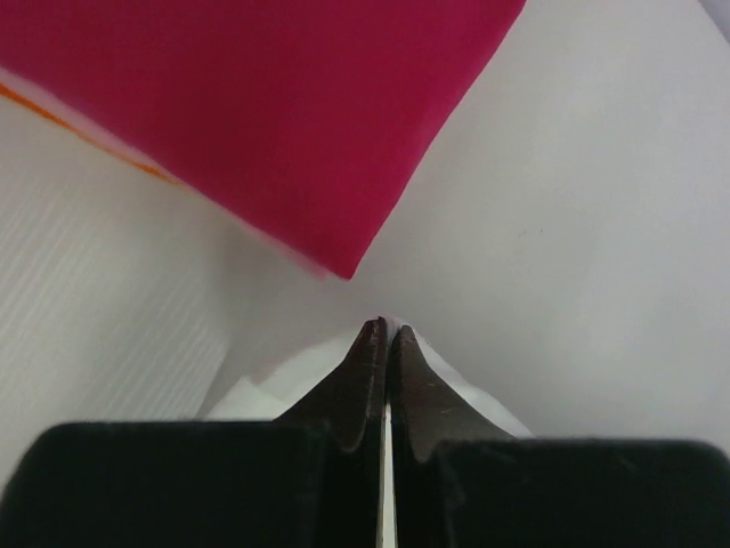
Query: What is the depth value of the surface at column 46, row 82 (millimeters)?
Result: roughly 164mm
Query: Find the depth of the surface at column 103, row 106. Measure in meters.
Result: roughly 0.168m
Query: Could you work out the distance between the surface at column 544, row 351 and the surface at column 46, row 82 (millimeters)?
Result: roughly 304mm
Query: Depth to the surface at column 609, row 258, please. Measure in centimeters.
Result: roughly 33.9cm
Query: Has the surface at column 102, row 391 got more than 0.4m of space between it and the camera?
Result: no
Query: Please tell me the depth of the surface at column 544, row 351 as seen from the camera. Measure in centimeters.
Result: roughly 33.1cm
